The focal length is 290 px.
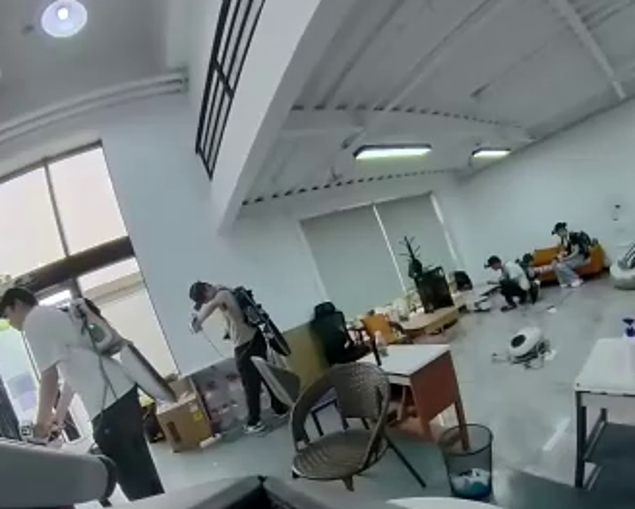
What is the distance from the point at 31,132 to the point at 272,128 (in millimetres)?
3570

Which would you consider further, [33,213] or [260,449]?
[33,213]

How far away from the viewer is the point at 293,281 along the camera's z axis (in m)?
4.368

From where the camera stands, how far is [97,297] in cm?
337.2

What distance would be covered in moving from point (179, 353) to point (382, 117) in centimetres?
373.5

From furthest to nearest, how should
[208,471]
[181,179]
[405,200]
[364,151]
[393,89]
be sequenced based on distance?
[405,200] → [181,179] → [364,151] → [393,89] → [208,471]

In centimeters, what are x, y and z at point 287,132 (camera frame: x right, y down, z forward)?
(-24.0, -108.0, 259.5)

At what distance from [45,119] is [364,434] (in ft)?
16.065

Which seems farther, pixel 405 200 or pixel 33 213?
pixel 405 200

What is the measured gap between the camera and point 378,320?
394.3cm

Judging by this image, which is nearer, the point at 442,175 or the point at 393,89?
the point at 393,89

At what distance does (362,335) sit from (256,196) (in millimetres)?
2494

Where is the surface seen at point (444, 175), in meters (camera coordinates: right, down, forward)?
(2.538, -1.652, 5.933)

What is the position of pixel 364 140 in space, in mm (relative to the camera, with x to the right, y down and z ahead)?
(599, -1427, 3726)

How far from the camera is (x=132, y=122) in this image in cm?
395.7

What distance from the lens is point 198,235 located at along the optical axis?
3979 millimetres

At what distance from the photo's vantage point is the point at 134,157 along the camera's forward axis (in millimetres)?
3859

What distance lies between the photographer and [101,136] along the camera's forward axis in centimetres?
372.3

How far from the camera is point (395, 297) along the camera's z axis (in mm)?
5189

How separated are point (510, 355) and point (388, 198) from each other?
350.7cm

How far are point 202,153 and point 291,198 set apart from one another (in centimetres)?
150.0

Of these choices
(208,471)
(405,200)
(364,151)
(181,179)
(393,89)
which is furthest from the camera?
(405,200)

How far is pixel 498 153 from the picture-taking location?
4784 mm
